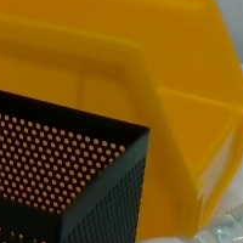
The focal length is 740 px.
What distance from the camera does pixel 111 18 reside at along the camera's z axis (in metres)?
0.476

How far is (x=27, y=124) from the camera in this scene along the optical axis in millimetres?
272

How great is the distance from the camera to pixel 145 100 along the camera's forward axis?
1.064 ft

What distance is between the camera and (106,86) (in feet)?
1.100

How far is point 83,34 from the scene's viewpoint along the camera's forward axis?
33.0 cm

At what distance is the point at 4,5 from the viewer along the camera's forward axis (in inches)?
19.42

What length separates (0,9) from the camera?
0.495 meters

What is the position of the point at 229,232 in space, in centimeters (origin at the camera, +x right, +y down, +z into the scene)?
(4.5, 4.7, 31.9)

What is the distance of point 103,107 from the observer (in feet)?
1.121

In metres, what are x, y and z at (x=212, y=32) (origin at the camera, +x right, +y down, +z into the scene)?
(0.056, -0.055, 0.458)

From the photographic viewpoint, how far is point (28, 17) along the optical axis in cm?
49.1

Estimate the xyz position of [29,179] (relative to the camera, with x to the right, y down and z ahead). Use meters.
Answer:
(-0.034, 0.022, 0.278)

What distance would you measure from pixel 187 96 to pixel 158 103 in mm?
154
